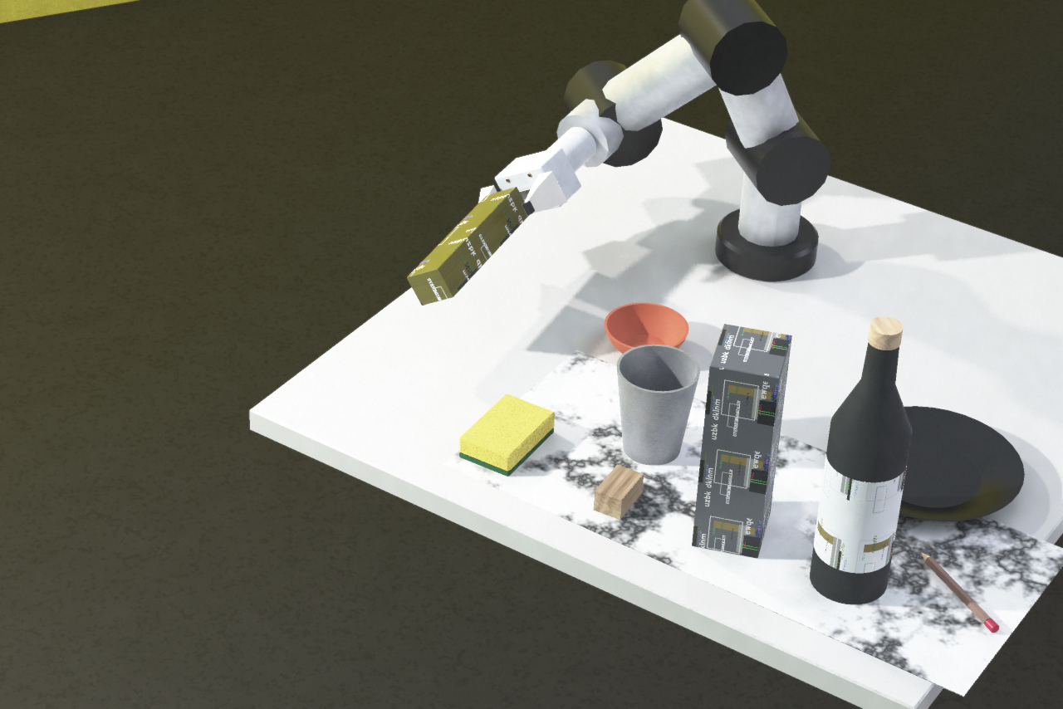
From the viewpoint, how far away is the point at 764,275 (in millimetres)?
2768

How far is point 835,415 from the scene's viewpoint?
224.0 cm

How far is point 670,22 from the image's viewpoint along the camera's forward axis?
521.9cm

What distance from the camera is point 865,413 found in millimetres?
2204

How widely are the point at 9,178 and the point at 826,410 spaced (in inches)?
95.62

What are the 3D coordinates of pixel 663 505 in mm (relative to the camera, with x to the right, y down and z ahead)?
(134, 153, 2430)

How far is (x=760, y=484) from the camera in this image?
2314 mm

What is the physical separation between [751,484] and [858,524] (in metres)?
0.12

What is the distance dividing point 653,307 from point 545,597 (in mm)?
1069

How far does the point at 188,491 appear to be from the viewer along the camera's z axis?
3823mm

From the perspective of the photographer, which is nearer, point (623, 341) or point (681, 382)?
point (681, 382)

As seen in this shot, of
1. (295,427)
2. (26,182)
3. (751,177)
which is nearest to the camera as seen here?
(295,427)

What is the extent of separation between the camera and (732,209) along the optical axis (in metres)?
2.90

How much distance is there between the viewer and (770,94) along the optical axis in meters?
2.65

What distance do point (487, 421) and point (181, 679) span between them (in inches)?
45.46

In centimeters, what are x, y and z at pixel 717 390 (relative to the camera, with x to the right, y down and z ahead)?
(17.6, 3.4, 226.5)

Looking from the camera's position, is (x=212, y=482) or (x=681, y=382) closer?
(x=681, y=382)
